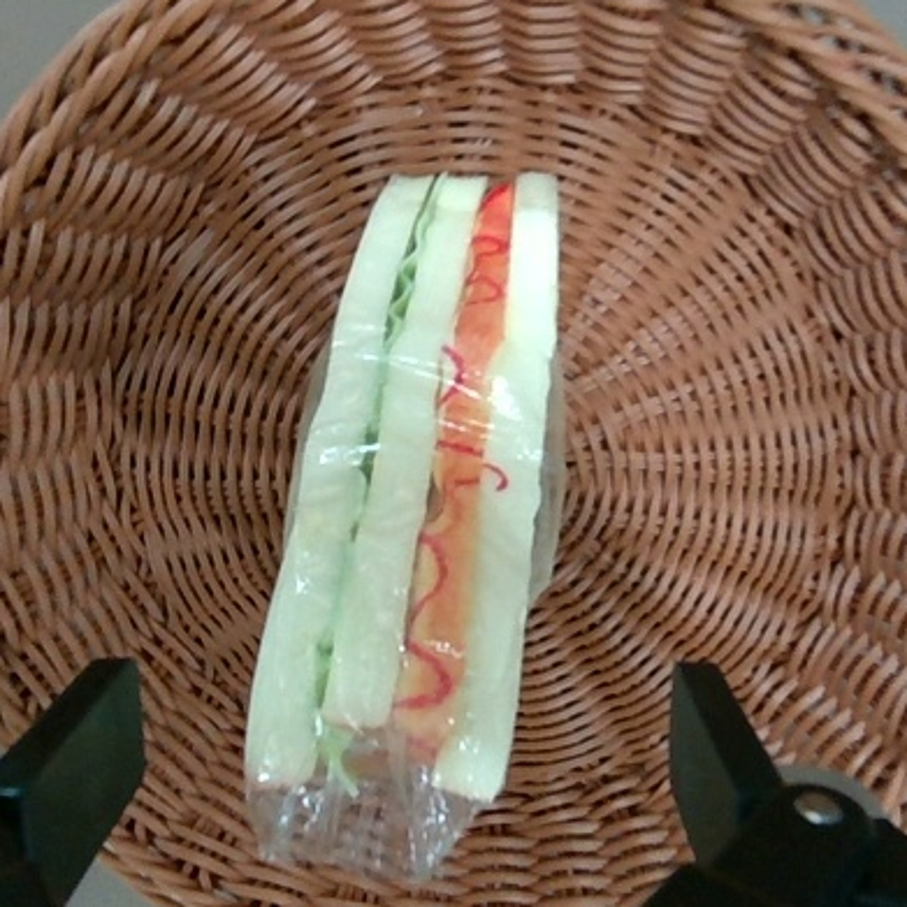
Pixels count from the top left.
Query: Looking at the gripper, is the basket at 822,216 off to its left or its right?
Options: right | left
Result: right
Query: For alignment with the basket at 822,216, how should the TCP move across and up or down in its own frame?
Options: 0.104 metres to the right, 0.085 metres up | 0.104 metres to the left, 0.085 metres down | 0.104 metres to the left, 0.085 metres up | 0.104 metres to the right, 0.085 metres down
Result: 0.104 metres to the right, 0.085 metres up
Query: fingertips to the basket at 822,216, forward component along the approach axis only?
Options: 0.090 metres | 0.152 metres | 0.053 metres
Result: 0.090 metres
